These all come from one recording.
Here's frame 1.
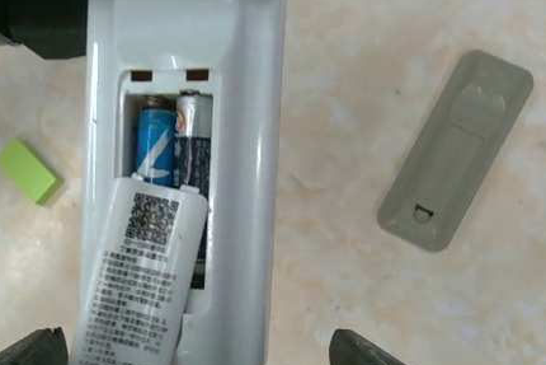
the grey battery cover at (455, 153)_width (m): 0.049
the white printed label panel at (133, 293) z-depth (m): 0.128
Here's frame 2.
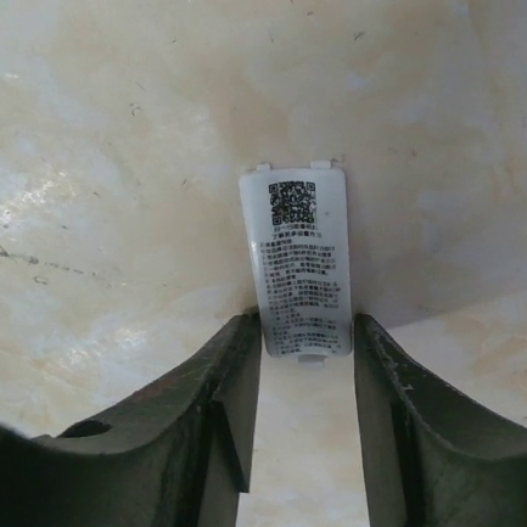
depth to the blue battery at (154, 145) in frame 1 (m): 0.131
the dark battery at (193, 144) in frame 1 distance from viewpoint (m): 0.128
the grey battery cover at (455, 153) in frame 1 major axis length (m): 0.132
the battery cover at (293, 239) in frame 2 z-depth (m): 0.129
